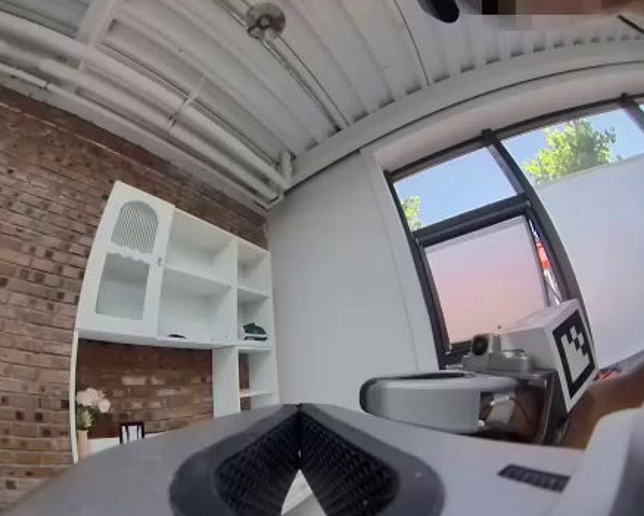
Depth estimate for the surface at (463, 226), please. Measure in meters. No need to be exact. 1.5
Of the surface at (186, 196) and the surface at (168, 332), which has the smaller depth? surface at (168, 332)
Calculate the distance from the surface at (168, 332) to the surface at (164, 159). Measure in meters. No need to be exact. 1.3
Range to the surface at (164, 159) in meters? No need to be exact. 1.4
Range to the surface at (112, 305) in meters? No need to be exact. 0.6
Is the surface at (473, 207) less than 0.7 m away from where the picture was taken? no
What is the distance between the camera and the surface at (98, 243) in meters? No need to be exact. 0.6
